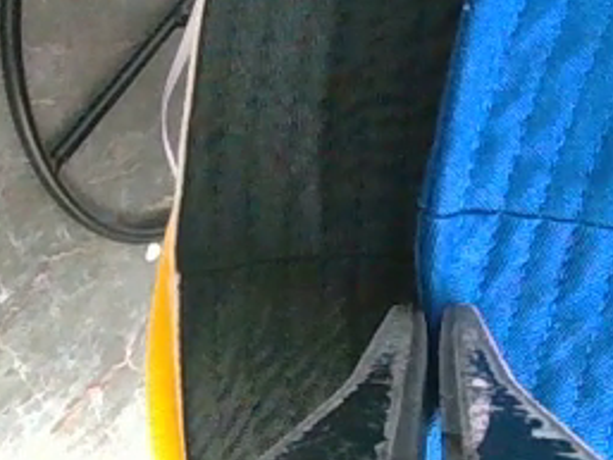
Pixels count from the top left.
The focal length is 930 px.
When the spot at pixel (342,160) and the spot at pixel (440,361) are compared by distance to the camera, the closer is the spot at pixel (440,361).
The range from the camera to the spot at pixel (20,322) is 27 centimeters.
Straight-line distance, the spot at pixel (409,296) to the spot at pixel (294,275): 2 centimeters.
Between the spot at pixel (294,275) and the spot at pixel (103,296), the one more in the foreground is the spot at pixel (294,275).
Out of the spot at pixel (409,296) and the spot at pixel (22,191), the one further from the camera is the spot at pixel (22,191).
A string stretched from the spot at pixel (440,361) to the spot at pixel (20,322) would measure 17 centimeters.
